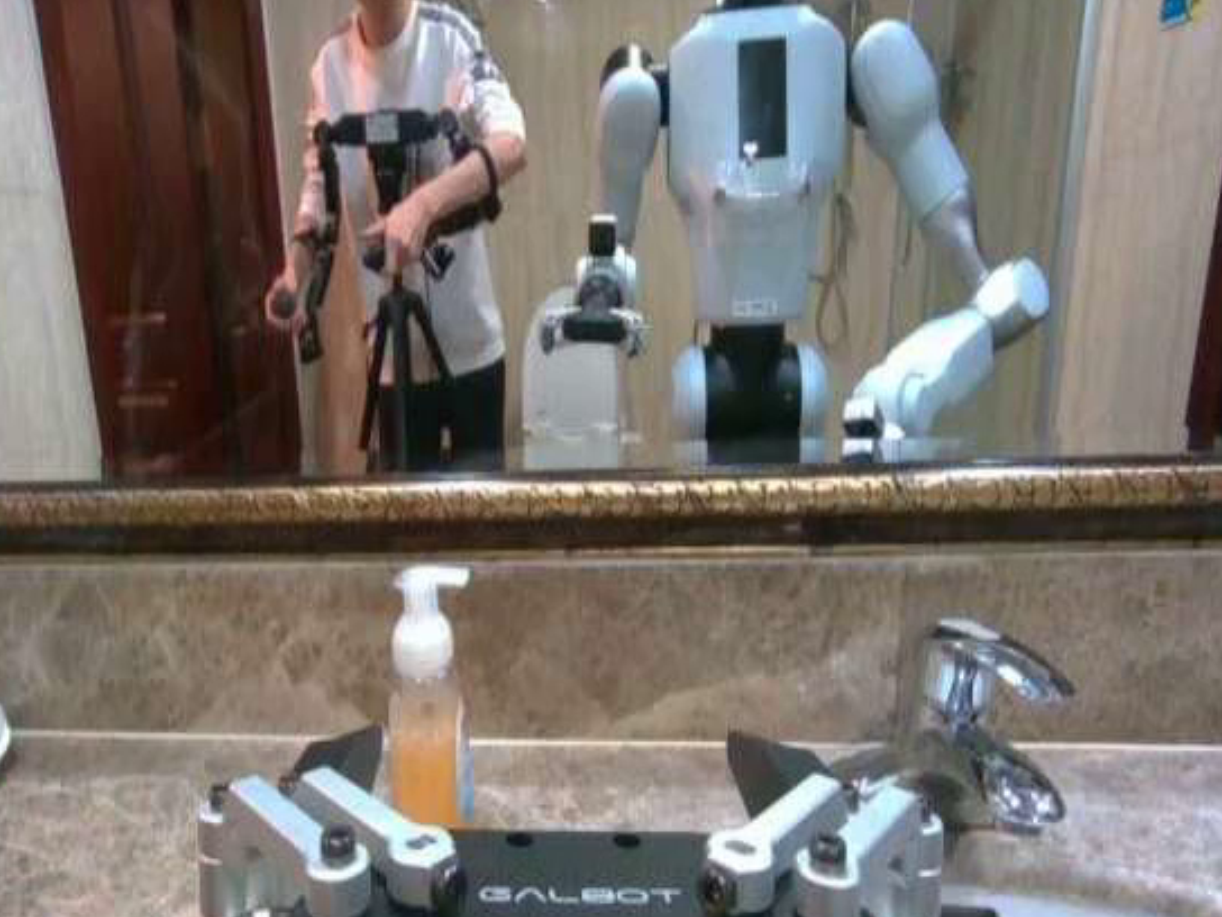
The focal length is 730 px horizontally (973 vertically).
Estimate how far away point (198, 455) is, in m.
2.034
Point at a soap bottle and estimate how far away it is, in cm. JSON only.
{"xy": [432, 790], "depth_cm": 49.9}
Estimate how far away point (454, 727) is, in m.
0.506
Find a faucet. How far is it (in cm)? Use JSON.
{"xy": [982, 785], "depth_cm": 47.1}
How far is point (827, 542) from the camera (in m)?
0.569
